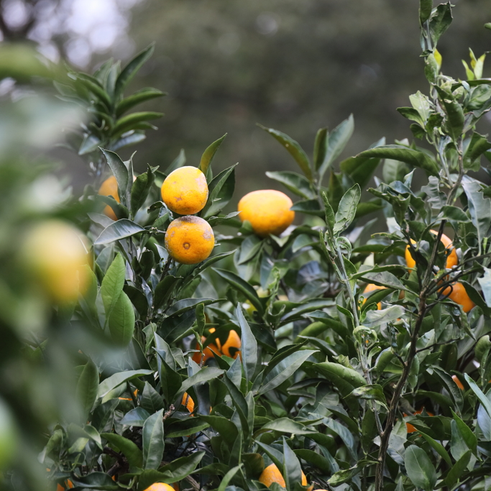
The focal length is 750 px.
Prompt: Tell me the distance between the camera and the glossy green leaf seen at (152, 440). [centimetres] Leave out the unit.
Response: 81.4

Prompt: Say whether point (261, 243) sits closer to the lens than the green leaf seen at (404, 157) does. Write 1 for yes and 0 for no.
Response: 0

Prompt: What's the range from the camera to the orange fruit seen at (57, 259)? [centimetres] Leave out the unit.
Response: 52.9

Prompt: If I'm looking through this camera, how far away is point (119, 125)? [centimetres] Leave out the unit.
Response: 122.0

